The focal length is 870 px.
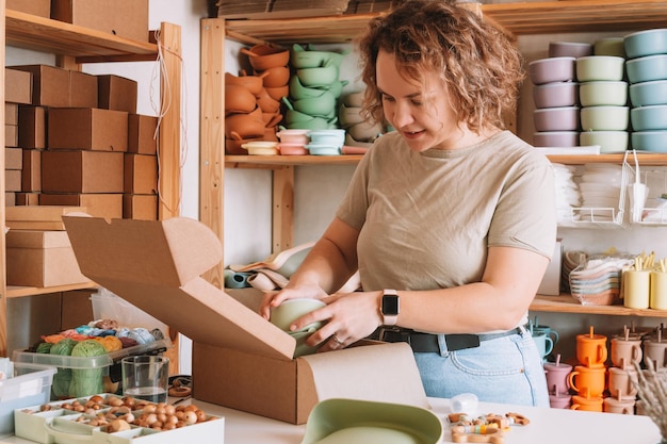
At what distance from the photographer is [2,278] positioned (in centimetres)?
173

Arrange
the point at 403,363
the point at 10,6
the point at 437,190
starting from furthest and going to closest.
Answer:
1. the point at 10,6
2. the point at 437,190
3. the point at 403,363

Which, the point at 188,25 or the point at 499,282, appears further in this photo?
the point at 188,25

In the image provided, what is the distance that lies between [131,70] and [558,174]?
1345 mm

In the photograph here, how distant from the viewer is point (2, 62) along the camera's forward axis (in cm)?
172

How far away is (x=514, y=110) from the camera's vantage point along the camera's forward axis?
2.79 meters

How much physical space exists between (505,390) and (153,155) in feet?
4.00

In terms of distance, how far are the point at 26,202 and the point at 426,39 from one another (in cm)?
111

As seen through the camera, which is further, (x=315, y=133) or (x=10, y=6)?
(x=315, y=133)

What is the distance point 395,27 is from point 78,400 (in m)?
0.84

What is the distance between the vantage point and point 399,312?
1.43 meters

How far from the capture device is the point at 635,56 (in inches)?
101

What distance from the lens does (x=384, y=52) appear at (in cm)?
158

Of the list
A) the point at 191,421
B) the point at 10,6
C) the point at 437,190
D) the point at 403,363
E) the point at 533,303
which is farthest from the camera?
the point at 533,303

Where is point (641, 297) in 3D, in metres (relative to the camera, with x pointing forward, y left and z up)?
(2.54, -0.90, -0.22)

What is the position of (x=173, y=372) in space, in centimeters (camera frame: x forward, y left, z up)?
(244, 45, -42)

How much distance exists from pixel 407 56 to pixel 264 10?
135 cm

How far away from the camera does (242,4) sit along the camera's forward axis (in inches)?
111

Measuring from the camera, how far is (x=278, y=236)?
11.0 feet

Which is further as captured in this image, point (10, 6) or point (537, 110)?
point (537, 110)

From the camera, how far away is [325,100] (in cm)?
298

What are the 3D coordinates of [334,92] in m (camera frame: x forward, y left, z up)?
(3.02, 0.00, 0.45)

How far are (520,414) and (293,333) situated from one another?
0.37m
